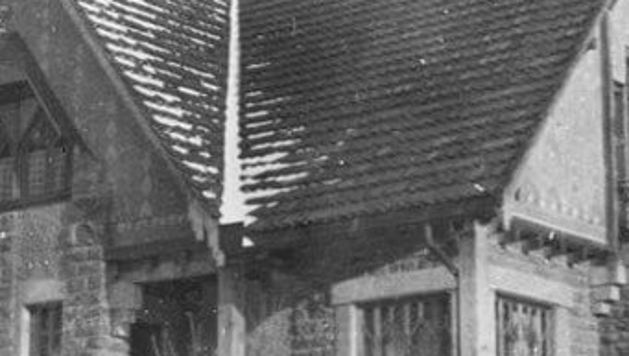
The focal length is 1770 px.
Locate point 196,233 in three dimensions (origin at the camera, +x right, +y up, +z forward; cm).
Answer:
(-124, -58, 1870)

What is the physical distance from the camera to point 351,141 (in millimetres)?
19328

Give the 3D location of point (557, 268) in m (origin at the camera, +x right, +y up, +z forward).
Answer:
(2.70, -1.00, 19.54)

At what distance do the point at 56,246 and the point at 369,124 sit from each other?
13.2ft

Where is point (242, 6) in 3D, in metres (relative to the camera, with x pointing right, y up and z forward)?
(-0.96, 2.28, 23.52)

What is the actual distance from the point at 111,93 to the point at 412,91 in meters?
3.45

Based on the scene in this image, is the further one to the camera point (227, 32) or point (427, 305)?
point (227, 32)

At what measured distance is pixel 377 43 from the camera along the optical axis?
2073 centimetres

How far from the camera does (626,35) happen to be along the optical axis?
21083 mm

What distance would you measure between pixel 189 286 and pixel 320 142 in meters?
2.49

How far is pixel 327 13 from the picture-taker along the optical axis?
22.0 metres

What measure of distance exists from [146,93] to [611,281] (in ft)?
18.7

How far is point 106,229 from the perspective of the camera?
65.8ft

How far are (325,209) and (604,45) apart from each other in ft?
14.2

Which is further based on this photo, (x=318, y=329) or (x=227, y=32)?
(x=227, y=32)

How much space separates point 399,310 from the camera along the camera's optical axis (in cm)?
1876

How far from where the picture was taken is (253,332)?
19.5 metres

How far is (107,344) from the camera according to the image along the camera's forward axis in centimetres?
1992

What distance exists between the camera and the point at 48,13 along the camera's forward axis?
68.8 feet

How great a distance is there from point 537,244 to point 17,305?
20.2 ft
